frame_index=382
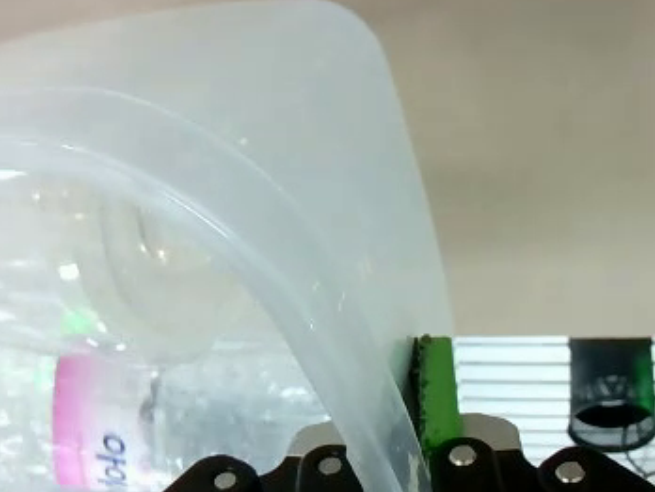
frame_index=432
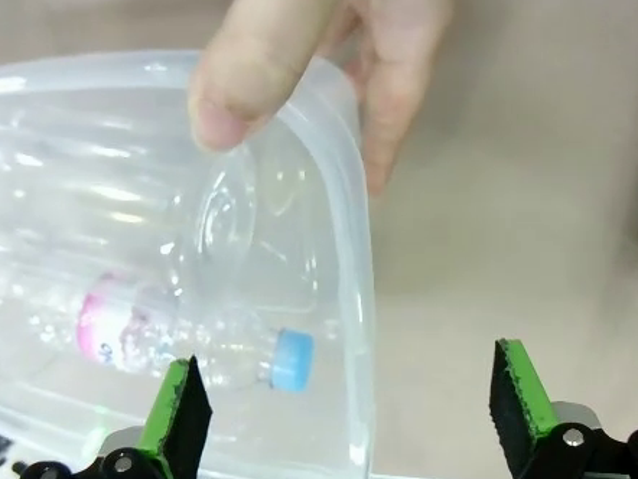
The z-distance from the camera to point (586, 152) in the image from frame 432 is 30.5 centimetres.
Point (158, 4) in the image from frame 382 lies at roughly 32.1 centimetres from the camera.
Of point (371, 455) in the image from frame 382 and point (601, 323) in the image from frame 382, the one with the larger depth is point (601, 323) in the image from frame 382.
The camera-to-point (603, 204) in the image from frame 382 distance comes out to 33.5 centimetres.
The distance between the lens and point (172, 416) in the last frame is 12.5 centimetres.
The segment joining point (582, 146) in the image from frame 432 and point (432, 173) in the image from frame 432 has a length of 10.1 centimetres.
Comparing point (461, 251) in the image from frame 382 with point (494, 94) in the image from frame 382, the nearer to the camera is point (494, 94) in the image from frame 382.
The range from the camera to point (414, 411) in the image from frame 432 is 44.1 centimetres.
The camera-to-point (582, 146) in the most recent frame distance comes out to 30.4 centimetres.
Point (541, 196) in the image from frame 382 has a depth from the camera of 34.2 centimetres.
